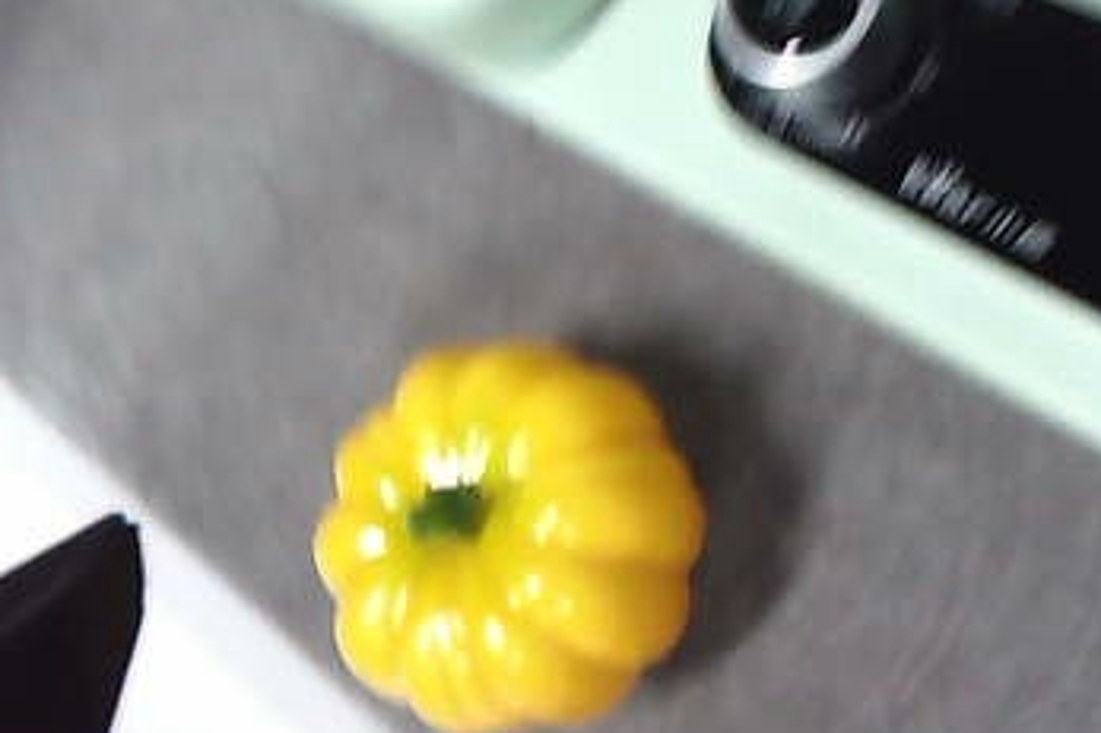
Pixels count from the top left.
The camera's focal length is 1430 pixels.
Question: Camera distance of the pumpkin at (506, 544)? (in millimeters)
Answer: The distance between the lens and the pumpkin at (506, 544) is 283 millimeters.

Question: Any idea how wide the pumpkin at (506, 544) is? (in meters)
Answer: The estimated width of the pumpkin at (506, 544) is 0.082 meters.

